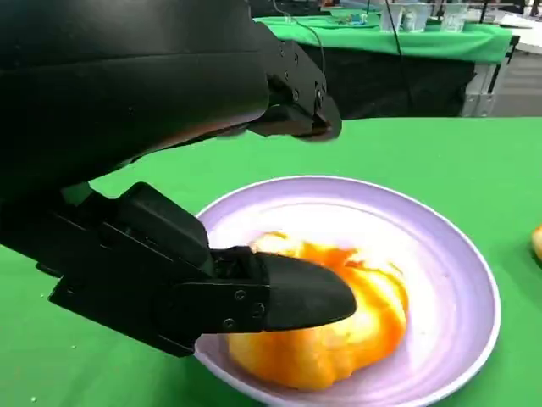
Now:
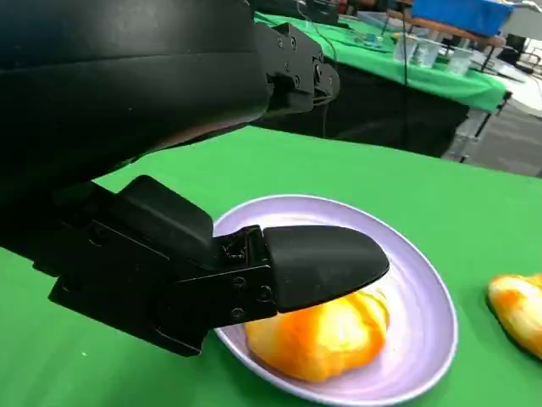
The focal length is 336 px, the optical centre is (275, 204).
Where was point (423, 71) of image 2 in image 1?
[416, 36]
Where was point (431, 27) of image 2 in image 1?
out of view
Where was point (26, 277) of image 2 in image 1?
out of view
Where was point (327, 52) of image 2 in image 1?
[310, 39]
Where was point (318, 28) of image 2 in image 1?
[298, 20]
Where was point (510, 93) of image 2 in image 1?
[516, 37]
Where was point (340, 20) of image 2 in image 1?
[321, 11]
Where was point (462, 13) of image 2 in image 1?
out of view
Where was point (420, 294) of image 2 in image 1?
[447, 262]
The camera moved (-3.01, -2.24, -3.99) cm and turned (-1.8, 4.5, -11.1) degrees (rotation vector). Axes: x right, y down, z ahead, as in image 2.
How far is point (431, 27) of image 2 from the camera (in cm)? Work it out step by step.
Same point in image 1: out of view, so can't triangulate
Depth by eye ≈ 87.4 cm
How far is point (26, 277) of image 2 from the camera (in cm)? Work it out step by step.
Same point in image 1: out of view, so can't triangulate
Depth by eye ≈ 22.8 cm
